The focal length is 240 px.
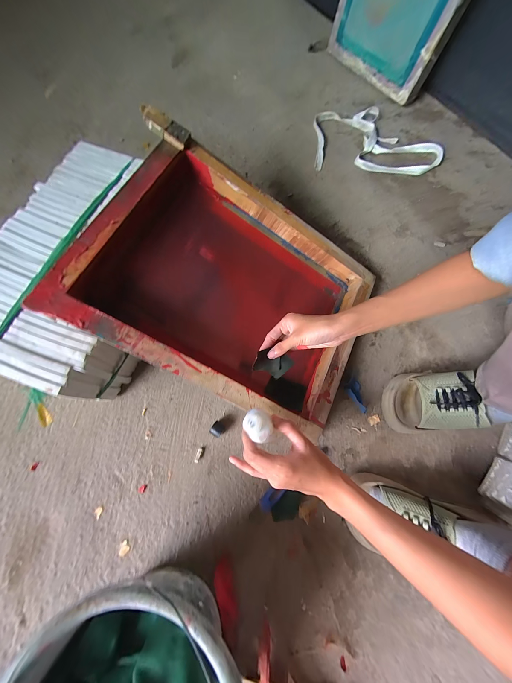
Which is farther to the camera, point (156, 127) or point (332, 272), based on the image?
point (332, 272)

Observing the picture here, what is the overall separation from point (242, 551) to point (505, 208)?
95.0 cm

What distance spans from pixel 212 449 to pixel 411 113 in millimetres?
1076

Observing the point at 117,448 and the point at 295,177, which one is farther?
the point at 295,177

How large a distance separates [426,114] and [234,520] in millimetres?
1149

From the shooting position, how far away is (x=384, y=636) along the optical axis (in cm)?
34.7

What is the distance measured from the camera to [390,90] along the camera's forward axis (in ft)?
2.42

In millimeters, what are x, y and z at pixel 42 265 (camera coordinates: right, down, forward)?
(-340, -120, 378)

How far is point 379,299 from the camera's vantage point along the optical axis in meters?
0.31

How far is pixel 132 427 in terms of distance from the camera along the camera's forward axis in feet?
1.42

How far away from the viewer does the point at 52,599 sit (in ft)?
1.16

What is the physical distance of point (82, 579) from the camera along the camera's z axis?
363 mm

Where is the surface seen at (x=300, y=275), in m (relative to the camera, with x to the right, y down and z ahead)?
(0.091, -0.135, 0.484)

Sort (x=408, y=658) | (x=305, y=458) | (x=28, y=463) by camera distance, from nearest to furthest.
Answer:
(x=305, y=458), (x=408, y=658), (x=28, y=463)

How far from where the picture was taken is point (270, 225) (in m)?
0.46

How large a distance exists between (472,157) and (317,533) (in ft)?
3.22

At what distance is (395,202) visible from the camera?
1.973 ft

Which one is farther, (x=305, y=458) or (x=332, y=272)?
(x=332, y=272)

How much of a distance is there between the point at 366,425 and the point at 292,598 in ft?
0.95

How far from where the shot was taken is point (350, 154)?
663mm

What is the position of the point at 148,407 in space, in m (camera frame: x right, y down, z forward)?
(-0.201, 0.123, 0.445)

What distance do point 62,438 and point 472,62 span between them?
131.5 cm

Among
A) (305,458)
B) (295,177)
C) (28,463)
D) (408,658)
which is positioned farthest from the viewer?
(295,177)
